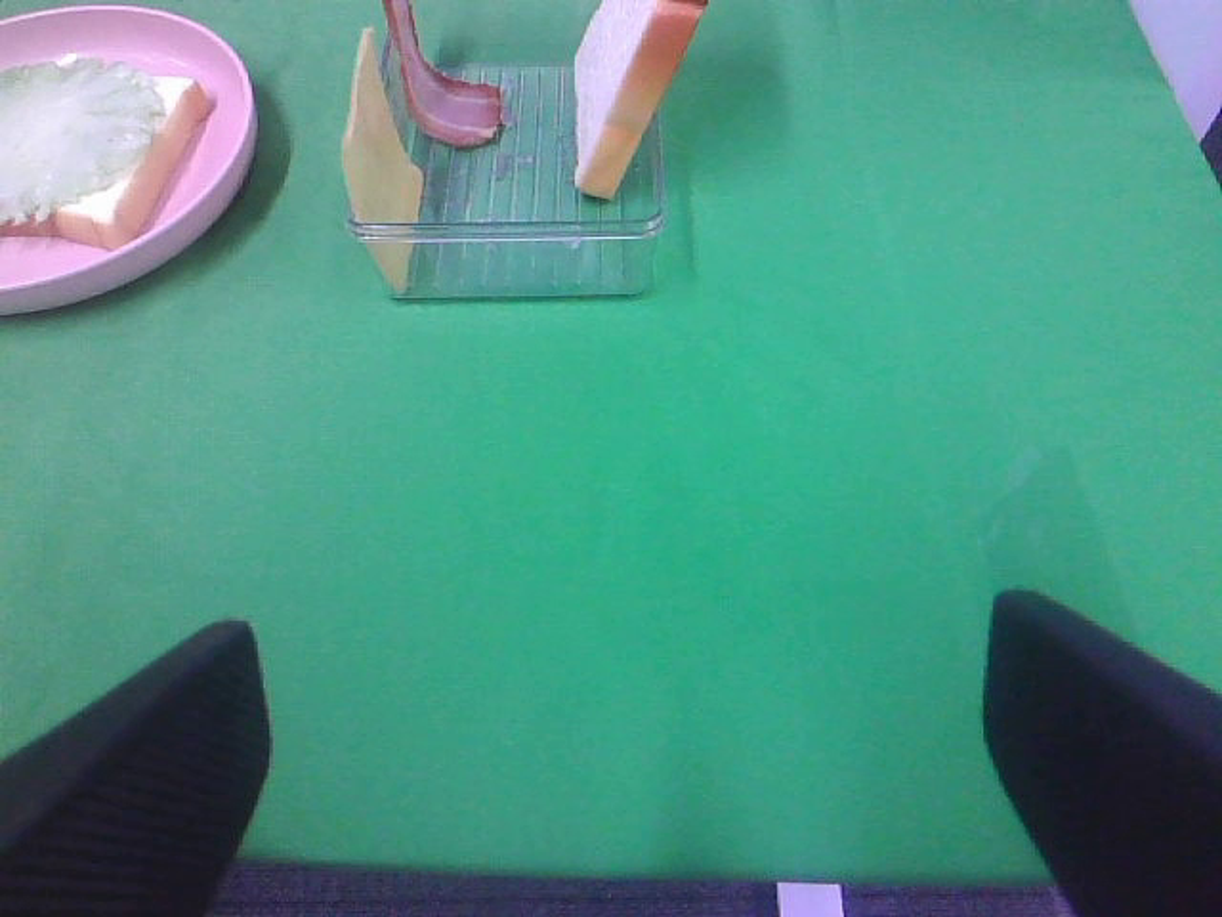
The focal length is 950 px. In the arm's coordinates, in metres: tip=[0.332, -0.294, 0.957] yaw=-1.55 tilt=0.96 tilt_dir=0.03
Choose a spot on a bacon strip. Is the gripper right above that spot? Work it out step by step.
Bacon strip: at (455, 113)
Where the gripper would land: (606, 913)
Gap right in the picture: about -0.075 m
Gap up in the picture: about 0.375 m
Picture right, in the arm's axes = (cos(yaw), sin(yaw)) = (cos(-1.55), sin(-1.55)) = (0.021, -1.000)
Picture up, in the arm's axes = (-sin(yaw), cos(yaw)) = (1.000, 0.021)
Move = gap right * picture right + gap up * picture up = -0.075 * (0.021, -1.000) + 0.375 * (1.000, 0.021) = (0.373, 0.083) m
Goal = tip + move = (0.332, -0.294) + (0.373, 0.083) = (0.705, -0.211) m
Length of the move = sqrt(0.373^2 + 0.083^2) = 0.382 m
Lined up (within 0.02 m)? 0.382 >= 0.02, so no
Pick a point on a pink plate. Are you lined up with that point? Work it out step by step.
Pink plate: at (44, 272)
Where the gripper would land: (606, 913)
Gap right in the picture: about -0.254 m
Gap up in the picture: about 0.265 m
Picture right, in the arm's axes = (cos(yaw), sin(yaw)) = (cos(-1.55), sin(-1.55)) = (0.021, -1.000)
Picture up, in the arm's axes = (-sin(yaw), cos(yaw)) = (1.000, 0.021)
Move = gap right * picture right + gap up * picture up = -0.254 * (0.021, -1.000) + 0.265 * (1.000, 0.021) = (0.260, 0.260) m
Goal = tip + move = (0.332, -0.294) + (0.260, 0.260) = (0.592, -0.034) m
Length of the move = sqrt(0.260^2 + 0.260^2) = 0.368 m
Lined up (within 0.02 m)? 0.368 >= 0.02, so no
